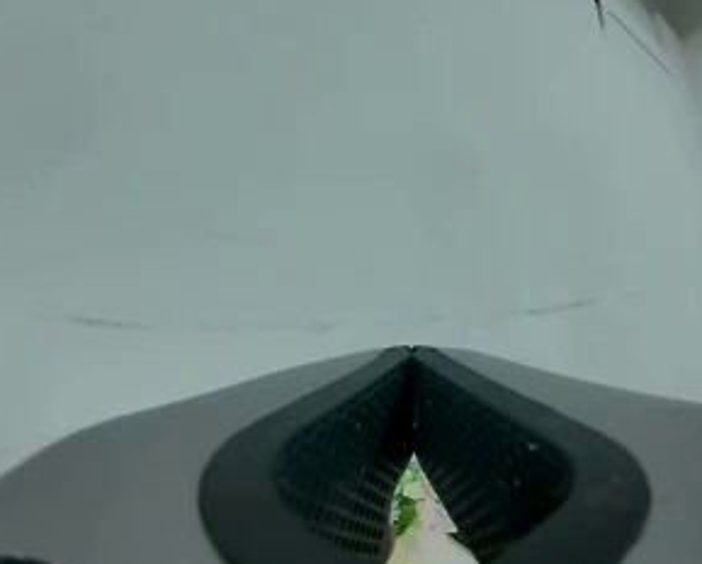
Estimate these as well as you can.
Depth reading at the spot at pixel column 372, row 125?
53.4 centimetres
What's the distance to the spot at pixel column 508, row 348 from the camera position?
68.7 centimetres
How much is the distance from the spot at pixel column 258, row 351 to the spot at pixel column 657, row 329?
126.9 centimetres
